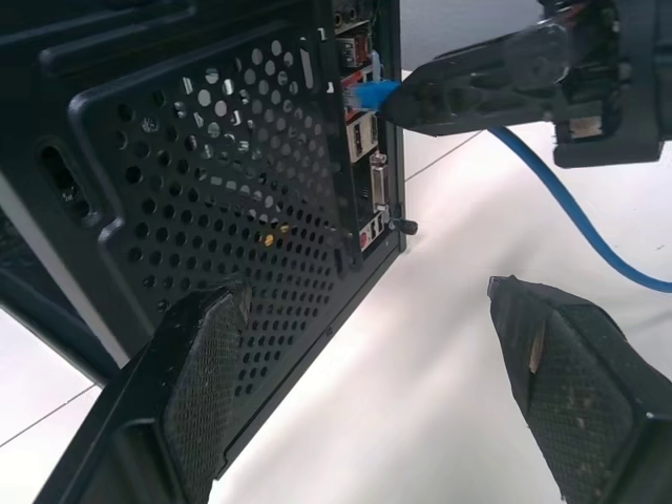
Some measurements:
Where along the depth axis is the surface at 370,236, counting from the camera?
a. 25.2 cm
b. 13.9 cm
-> a. 25.2 cm
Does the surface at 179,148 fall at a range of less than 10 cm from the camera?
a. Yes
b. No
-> b. No
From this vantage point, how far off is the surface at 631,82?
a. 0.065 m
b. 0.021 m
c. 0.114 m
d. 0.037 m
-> c. 0.114 m
